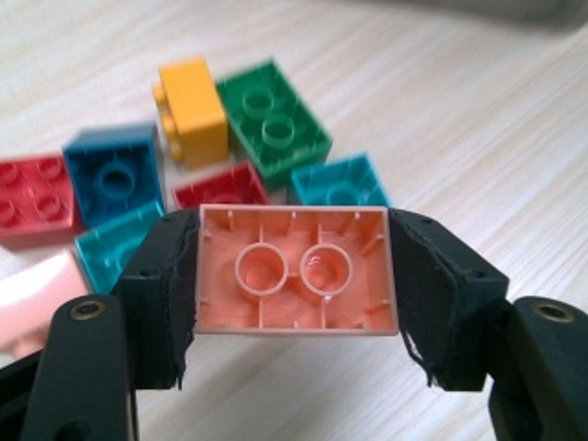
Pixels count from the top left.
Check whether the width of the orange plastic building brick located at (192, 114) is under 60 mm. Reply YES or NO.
YES
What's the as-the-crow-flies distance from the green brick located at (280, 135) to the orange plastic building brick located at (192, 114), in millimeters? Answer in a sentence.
The green brick located at (280, 135) and the orange plastic building brick located at (192, 114) are 37 mm apart.
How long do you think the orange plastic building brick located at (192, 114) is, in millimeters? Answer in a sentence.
The actual length of the orange plastic building brick located at (192, 114) is close to 41 mm.
